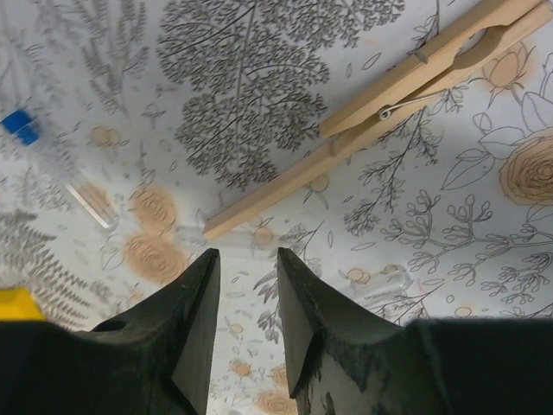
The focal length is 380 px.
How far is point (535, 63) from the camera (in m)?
0.147
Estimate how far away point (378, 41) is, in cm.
15.4
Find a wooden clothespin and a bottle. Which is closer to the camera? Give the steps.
Wooden clothespin: at (434, 69), depth ~ 14.3 cm
Bottle: at (52, 164), depth ~ 22.0 cm
Compare the depths: 14.3 < 22.0
Answer: wooden clothespin
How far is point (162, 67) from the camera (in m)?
0.177
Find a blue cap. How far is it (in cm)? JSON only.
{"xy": [16, 123], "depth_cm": 19.8}
